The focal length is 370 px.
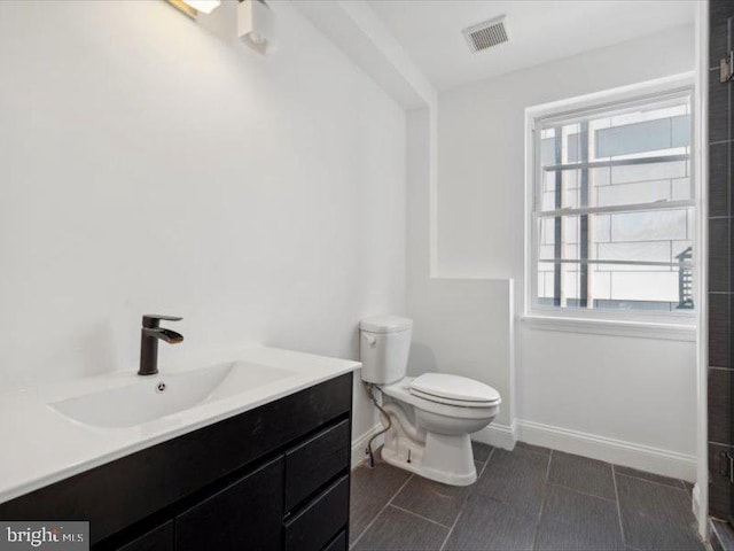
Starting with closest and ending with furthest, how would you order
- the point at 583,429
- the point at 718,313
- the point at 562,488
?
the point at 718,313, the point at 562,488, the point at 583,429

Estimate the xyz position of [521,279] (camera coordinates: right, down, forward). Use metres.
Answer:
(1.03, 0.03, 2.46)

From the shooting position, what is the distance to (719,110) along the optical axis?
1507mm

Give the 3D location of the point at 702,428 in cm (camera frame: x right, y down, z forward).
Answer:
(145, 66, 160)

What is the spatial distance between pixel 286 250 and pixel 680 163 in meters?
2.28

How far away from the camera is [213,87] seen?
1.38m

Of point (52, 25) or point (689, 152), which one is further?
point (689, 152)

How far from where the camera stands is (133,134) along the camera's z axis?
3.75 feet

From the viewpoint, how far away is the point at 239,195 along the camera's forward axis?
1.48 meters

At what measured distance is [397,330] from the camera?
214 centimetres

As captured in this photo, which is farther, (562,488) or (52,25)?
(562,488)

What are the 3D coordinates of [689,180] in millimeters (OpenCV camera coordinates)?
(1831, -537, 2100)

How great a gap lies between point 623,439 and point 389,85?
101 inches

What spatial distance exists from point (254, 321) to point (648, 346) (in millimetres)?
2151

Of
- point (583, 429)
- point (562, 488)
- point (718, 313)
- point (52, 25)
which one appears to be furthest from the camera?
point (583, 429)

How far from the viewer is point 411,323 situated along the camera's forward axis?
7.45 ft

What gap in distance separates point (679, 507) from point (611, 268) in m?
1.27

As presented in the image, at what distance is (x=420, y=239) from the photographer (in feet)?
8.73

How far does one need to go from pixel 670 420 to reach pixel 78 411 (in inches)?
106

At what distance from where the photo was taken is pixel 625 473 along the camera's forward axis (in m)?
2.06

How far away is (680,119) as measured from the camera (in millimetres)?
2152

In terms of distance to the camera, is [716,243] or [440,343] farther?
[440,343]

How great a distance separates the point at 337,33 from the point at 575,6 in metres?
1.24
